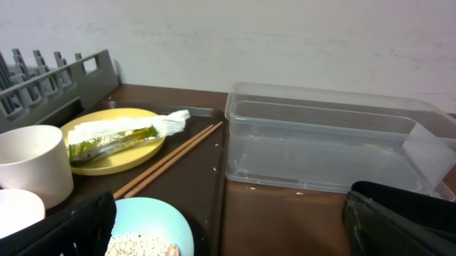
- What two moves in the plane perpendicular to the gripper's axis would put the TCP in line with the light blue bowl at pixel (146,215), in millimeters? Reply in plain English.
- The sideways and vertical offset from the gripper's axis to the light blue bowl at pixel (146,215) is 85 mm left and 116 mm down.
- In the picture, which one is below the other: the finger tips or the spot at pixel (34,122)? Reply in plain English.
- In the picture, the finger tips are below the spot at pixel (34,122).
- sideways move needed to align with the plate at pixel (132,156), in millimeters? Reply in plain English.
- The off-center distance of the plate at pixel (132,156) from the gripper centerline is 150 mm left.
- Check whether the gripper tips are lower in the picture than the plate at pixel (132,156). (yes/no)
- Yes.
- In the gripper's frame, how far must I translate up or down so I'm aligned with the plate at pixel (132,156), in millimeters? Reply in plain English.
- The gripper's vertical error to the plate at pixel (132,156), expressed in its own frame, is 124 mm down.
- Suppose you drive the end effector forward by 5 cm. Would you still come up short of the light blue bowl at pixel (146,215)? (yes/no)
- yes
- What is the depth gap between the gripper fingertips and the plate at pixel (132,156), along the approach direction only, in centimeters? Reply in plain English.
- Measured along the approach axis, the fingertips are short of the plate at pixel (132,156) by 24.0 cm.
